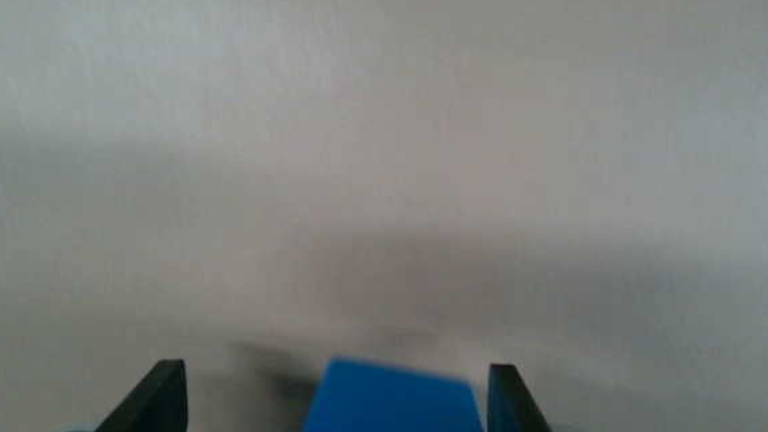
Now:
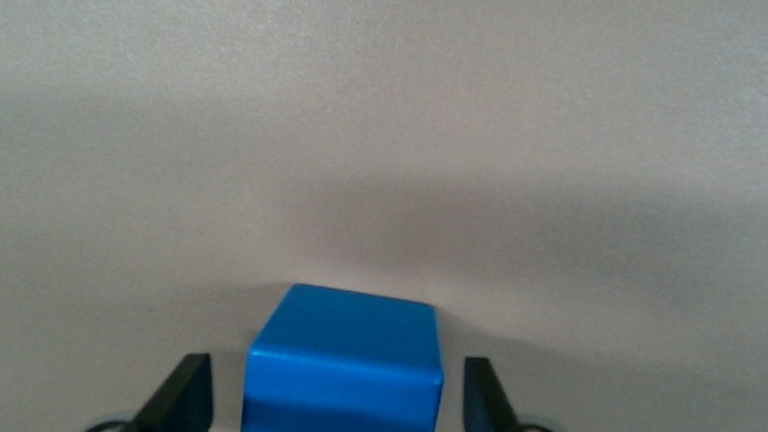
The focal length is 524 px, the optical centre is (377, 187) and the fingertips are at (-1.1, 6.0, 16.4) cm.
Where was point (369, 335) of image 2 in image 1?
[412, 414]
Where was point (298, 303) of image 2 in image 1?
[341, 380]
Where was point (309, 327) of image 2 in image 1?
[354, 405]
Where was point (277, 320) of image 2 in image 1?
[324, 397]
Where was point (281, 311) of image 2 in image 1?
[326, 387]
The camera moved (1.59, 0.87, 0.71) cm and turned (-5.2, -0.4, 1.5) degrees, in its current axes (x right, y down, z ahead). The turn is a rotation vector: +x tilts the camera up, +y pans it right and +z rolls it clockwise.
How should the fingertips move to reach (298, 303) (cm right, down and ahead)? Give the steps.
Match in image 1: (341, 380)
Lens distortion: small
With the camera's turn undone = (341, 380) rotated by (5.2, 0.4, -1.5) degrees = (350, 328)
Disparity in x = 350 - 298 = 52 px
Pixels from centre = 350 - 377 = -27 px
Depth = (focal length * move right - pixels from centre * move ahead) / disparity = (524 * 1.59 - (-27) * 0.71) / 52 = (833.16 - (-19.17)) / 52 = 852.33 / 52 = 16.4 cm
Right of the camera = (x - centre x) * depth / focal length = (298 - 377) * 16.4 / 524 = -2.5 cm
Down from the camera = (y - centre y) * depth / focal length = (303 - 187) * 16.4 / 524 = 3.6 cm
Offset = (right, down, depth) - fingertips = (-2.5, 3.6, 16.4) - (-1.1, 6.0, 16.4) = (-1.4, -2.4, 0.0) cm
Between the fingers? no
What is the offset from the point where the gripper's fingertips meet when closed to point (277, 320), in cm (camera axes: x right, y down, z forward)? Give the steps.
Match in image 1: (324, 397)
Lens distortion: small
With the camera's turn undone = (324, 397) rotated by (5.2, 0.4, -1.5) degrees = (334, 345)
Disparity in x = 334 - 277 = 57 px
Pixels from centre = 334 - 377 = -43 px
Depth = (focal length * move right - pixels from centre * move ahead) / disparity = (524 * 1.59 - (-43) * 0.71) / 57 = (833.16 - (-30.53)) / 57 = 863.69 / 57 = 15.2 cm
Right of the camera = (x - centre x) * depth / focal length = (277 - 377) * 15.2 / 524 = -2.9 cm
Down from the camera = (y - centre y) * depth / focal length = (320 - 187) * 15.2 / 524 = 3.9 cm
Offset = (right, down, depth) - fingertips = (-2.9, 3.9, 15.2) - (-1.1, 6.0, 16.4) = (-1.8, -2.1, -1.2) cm
Between the fingers? no
